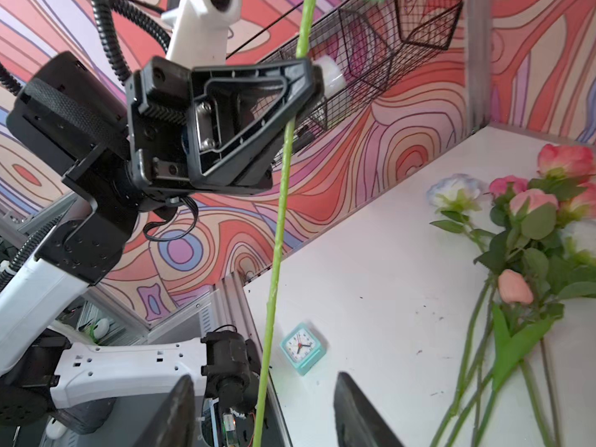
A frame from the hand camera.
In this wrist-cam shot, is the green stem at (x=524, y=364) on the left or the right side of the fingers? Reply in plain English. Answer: Horizontally, the green stem at (x=524, y=364) is offset from the gripper to the right.
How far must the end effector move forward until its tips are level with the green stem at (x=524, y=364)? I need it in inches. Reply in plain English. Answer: Along where the gripper points, the separation between its tips and the green stem at (x=524, y=364) is 7.2 in.
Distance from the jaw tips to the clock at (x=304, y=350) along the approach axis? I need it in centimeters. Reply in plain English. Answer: The approach depth from the fingertips to the clock at (x=304, y=350) is about 28.8 cm.
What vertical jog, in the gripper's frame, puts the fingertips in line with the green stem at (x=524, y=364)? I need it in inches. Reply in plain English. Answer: The gripper's vertical error to the green stem at (x=524, y=364), expressed in its own frame, is 8.6 in down.
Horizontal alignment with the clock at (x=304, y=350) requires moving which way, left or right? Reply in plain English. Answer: Relative to the end effector, the clock at (x=304, y=350) falls on the right.
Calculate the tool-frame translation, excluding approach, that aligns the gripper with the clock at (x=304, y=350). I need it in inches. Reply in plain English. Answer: The alignment correction needed for the clock at (x=304, y=350) in the gripper's frame is 3.3 in right and 12.4 in down.
